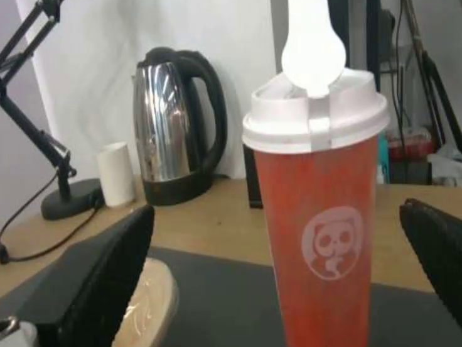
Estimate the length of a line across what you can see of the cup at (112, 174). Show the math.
Physical size ≈ 6.7 cm
Edges: (100, 177), (132, 171)
Size in pixels = √((132 - 100)² + (177 - 171)²) = 33 px
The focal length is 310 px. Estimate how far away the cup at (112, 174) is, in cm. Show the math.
Depth = focal length · physical size / size in pixels = 310 · 6.7 / 33 = 62.9 cm
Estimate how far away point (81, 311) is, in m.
0.074
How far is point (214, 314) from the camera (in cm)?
34.7
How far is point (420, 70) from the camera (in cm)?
217.0
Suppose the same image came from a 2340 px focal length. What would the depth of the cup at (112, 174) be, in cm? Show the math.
Depth = focal length · physical size / size in pixels = 2340 · 6.7 / 33 = 475.1 cm
